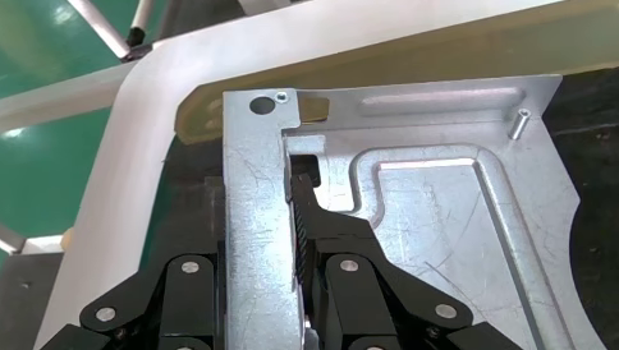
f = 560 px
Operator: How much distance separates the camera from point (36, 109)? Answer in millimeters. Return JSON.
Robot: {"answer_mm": 567}
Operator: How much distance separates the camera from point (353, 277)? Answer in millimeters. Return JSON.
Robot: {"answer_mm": 116}
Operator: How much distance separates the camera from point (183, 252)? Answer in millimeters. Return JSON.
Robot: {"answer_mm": 124}
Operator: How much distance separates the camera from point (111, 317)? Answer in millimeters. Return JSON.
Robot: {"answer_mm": 102}
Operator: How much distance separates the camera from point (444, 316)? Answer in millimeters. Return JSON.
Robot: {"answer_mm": 109}
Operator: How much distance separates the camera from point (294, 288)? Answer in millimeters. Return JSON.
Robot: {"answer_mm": 139}
